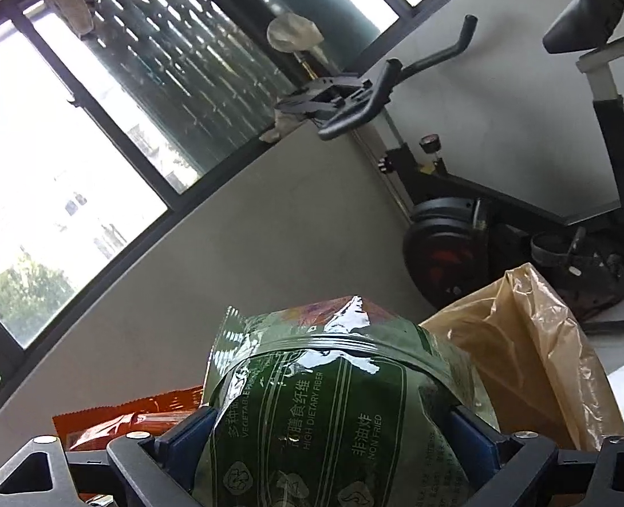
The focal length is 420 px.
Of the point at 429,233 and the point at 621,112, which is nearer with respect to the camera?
the point at 621,112

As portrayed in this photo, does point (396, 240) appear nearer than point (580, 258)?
No

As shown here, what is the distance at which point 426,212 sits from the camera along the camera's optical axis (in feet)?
4.034

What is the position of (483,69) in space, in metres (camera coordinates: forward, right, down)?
(1.113, 0.487, -0.556)

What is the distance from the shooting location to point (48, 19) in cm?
134.9

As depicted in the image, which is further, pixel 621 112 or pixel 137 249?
pixel 137 249

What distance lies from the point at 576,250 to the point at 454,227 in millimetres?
456

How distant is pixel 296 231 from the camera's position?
4.666ft

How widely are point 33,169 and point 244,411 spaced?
5.054 ft

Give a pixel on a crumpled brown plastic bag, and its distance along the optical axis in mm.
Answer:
[519, 348], 222 mm

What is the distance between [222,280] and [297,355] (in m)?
1.199

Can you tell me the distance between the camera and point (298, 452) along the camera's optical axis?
0.098m

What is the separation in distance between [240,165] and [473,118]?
816mm

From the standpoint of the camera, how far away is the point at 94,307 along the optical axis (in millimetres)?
1116

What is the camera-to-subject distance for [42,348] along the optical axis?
3.808ft

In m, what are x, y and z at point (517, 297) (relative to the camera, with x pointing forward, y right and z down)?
(0.224, 0.116, 0.022)

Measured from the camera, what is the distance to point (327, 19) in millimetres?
1539

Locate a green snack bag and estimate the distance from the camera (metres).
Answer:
[330, 416], 0.100 metres

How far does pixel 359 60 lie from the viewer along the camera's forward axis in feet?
5.100
